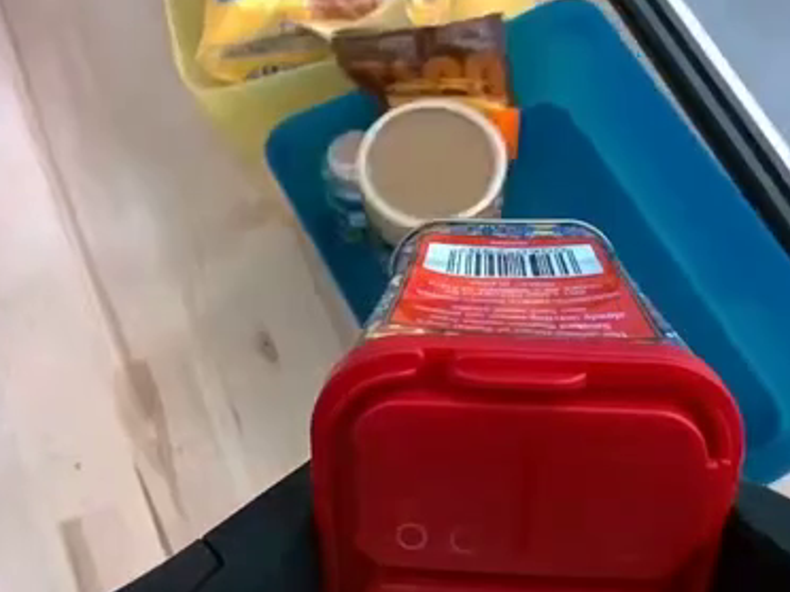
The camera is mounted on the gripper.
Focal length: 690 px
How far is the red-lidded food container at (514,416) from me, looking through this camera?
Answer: approximately 7.2 centimetres
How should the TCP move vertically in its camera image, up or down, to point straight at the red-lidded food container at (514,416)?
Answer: up
